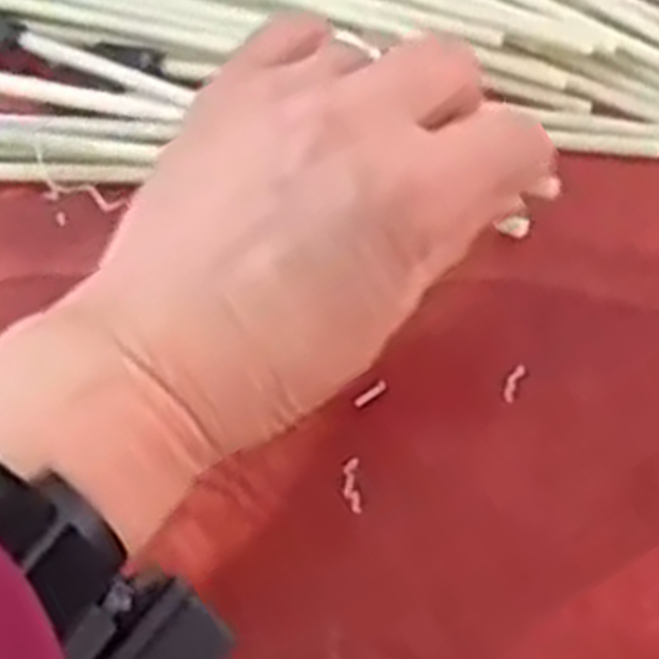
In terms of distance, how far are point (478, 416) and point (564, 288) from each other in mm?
51

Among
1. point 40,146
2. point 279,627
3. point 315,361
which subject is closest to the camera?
point 315,361

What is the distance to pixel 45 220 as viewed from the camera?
1.448 feet

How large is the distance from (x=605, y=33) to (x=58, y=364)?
23.7cm

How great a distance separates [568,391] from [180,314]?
0.486ft

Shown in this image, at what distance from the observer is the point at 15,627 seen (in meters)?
0.279

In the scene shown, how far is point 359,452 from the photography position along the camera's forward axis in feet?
1.360

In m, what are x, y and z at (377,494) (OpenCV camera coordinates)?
(0.014, 0.047, 0.407)

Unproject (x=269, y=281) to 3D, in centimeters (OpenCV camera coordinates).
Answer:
(-1.4, -1.1, 32.1)

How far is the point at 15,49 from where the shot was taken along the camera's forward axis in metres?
0.462

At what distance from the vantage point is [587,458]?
415mm

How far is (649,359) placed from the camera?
1.409 feet

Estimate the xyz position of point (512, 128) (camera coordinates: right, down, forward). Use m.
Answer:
(0.045, -0.049, 0.347)

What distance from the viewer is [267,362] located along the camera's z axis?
32.3cm

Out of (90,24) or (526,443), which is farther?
(90,24)

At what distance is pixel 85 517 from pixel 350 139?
10.1cm

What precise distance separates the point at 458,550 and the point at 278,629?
2.13 inches

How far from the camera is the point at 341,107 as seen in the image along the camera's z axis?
0.319 m

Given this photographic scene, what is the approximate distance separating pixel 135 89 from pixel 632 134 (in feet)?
0.531

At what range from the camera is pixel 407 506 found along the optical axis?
0.404m

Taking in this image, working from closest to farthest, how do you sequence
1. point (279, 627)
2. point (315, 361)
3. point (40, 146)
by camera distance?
point (315, 361) < point (279, 627) < point (40, 146)

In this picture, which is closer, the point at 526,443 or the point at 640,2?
the point at 526,443

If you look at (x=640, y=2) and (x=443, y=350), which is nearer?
(x=443, y=350)
